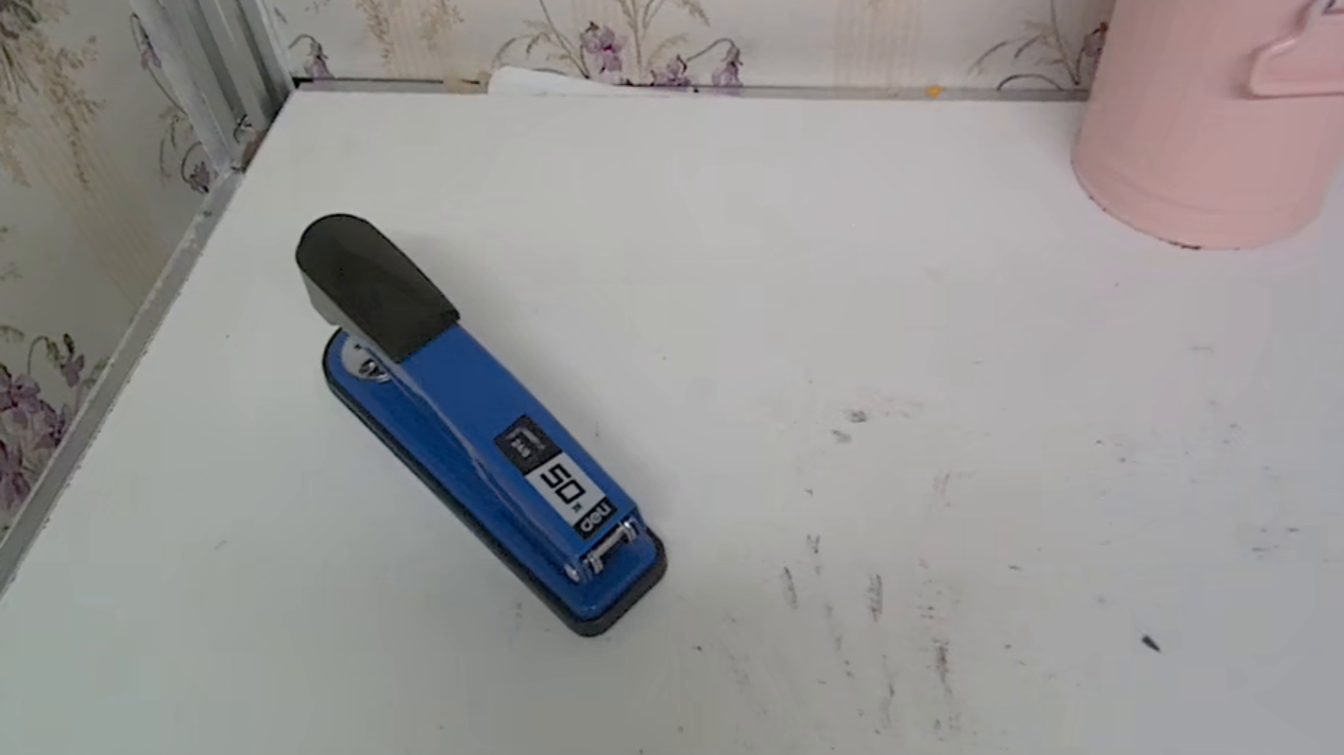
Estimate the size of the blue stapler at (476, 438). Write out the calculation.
Physical span ≈ 15.3 cm
Edges: (297, 244), (632, 607)
Apparent span = √((632 − 297)² + (607 − 244)²) = 494 px
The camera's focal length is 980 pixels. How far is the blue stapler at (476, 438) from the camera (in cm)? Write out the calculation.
Depth = focal length × physical span / apparent span = 980 × 15.3 / 494 = 30.4 cm
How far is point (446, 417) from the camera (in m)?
0.29
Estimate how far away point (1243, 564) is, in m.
0.28
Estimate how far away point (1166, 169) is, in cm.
35.0
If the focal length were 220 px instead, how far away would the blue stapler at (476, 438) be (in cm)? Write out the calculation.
Depth = focal length × physical span / apparent span = 220 × 15.3 / 494 = 6.8 cm
